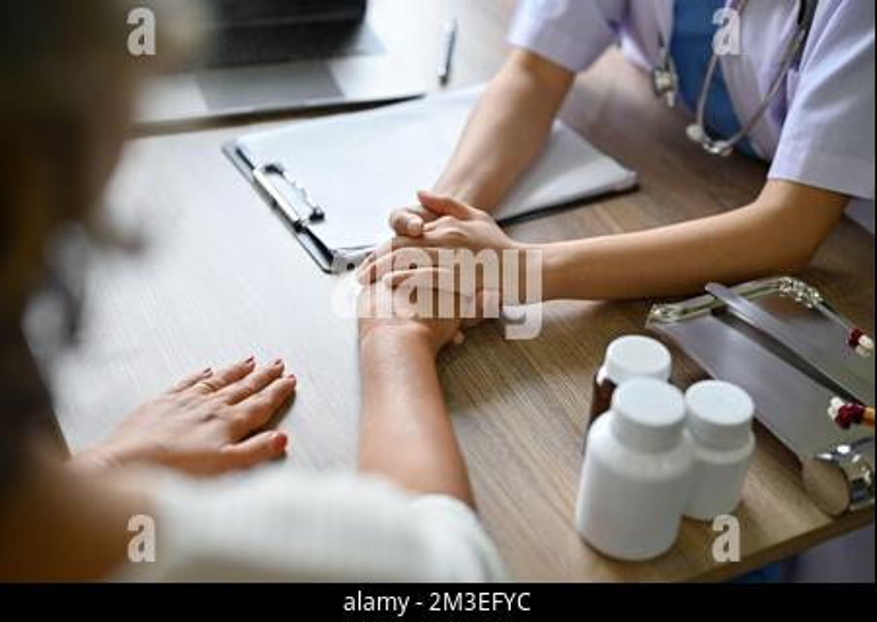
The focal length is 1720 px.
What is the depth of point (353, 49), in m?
1.439
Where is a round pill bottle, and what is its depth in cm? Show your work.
Position in the image: (636, 472)
Edges: (620, 558), (653, 379)
Apparent size = sqrt((653 - 620)^2 + (558 - 379)^2) = 182 px
Actual size: about 10.1 cm
Depth = focal length * actual size / apparent size = 1720 * 10.1 / 182 = 95.5 cm
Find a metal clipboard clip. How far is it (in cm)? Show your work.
Position in the image: (291, 197)
Edges: (260, 166), (312, 221)
Apparent size = sqrt((312 - 260)^2 + (221 - 166)^2) = 76 px
Actual size: about 5.4 cm
Depth = focal length * actual size / apparent size = 1720 * 5.4 / 76 = 122.2 cm
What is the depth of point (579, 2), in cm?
130.8
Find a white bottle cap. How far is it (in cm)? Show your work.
Position in the image: (648, 414)
Edges: (612, 396), (681, 429)
Apparent size = sqrt((681 - 612)^2 + (429 - 396)^2) = 76 px
Actual size: about 4.1 cm
Depth = focal length * actual size / apparent size = 1720 * 4.1 / 76 = 92.8 cm
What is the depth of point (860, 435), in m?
1.034
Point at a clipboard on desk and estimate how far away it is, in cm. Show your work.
Position in the image: (392, 166)
Edges: (248, 178), (634, 174)
Apparent size = sqrt((634 - 248)^2 + (178 - 174)^2) = 386 px
Actual size: about 28.7 cm
Depth = focal length * actual size / apparent size = 1720 * 28.7 / 386 = 127.9 cm
